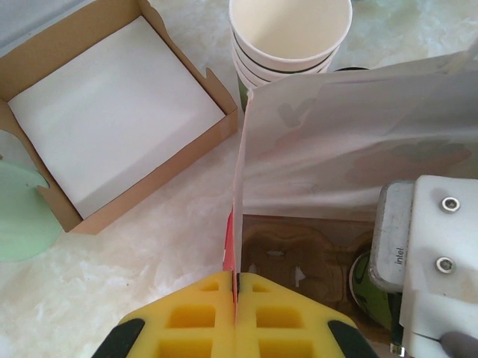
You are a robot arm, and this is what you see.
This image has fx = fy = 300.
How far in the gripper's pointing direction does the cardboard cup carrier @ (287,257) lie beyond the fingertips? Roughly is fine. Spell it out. sixteen centimetres
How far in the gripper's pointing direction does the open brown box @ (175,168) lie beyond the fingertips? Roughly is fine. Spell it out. twenty-two centimetres
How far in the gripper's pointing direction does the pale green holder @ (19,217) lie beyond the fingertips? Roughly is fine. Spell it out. fifteen centimetres
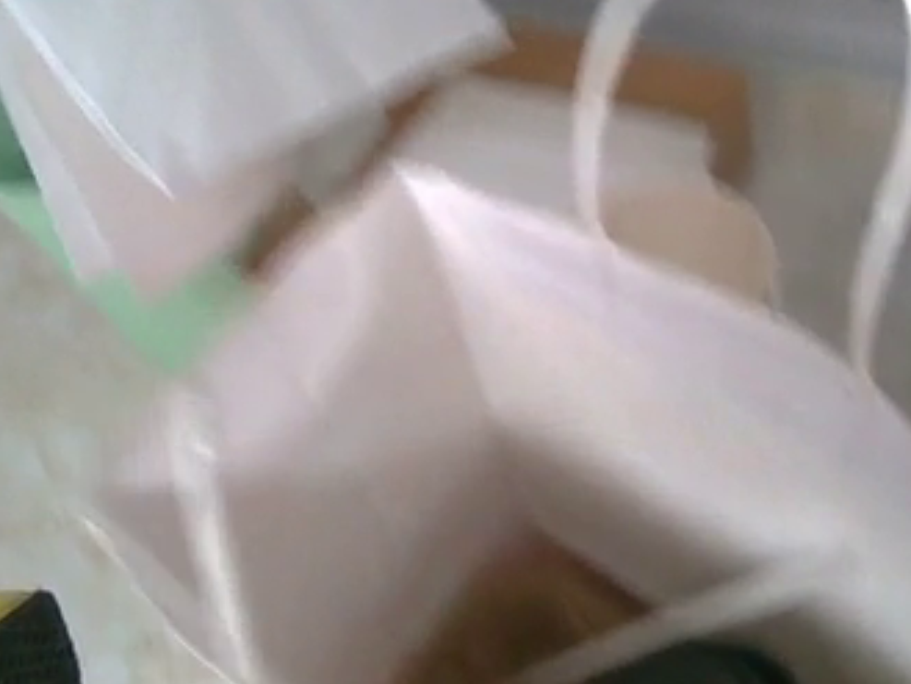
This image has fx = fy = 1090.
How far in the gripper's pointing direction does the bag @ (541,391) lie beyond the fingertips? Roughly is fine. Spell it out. twenty-three centimetres
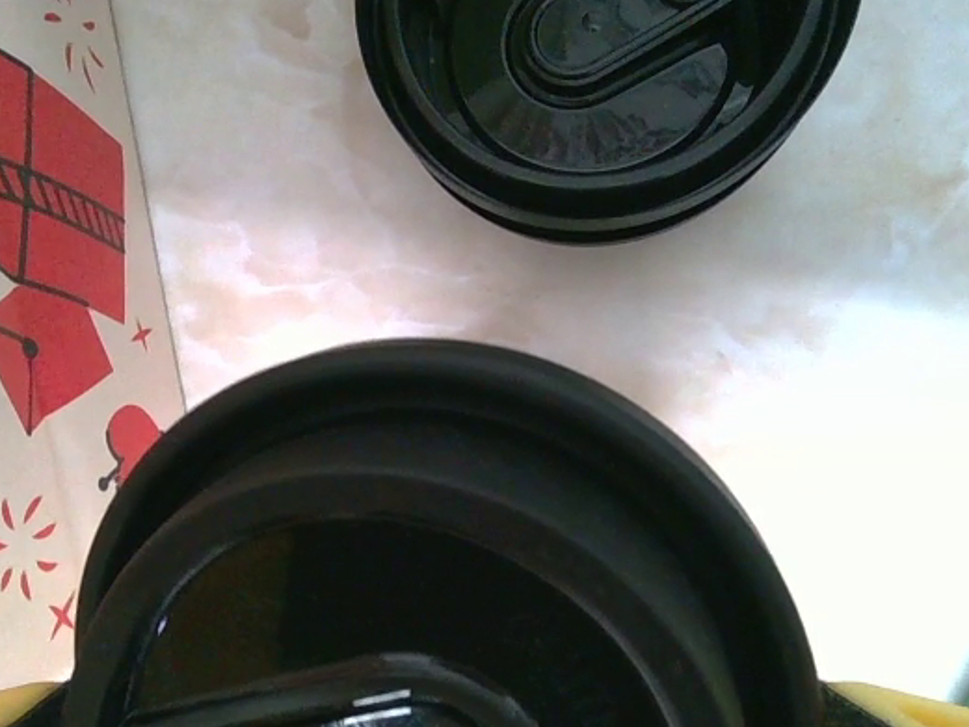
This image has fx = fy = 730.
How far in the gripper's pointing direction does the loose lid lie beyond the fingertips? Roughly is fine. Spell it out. ten centimetres
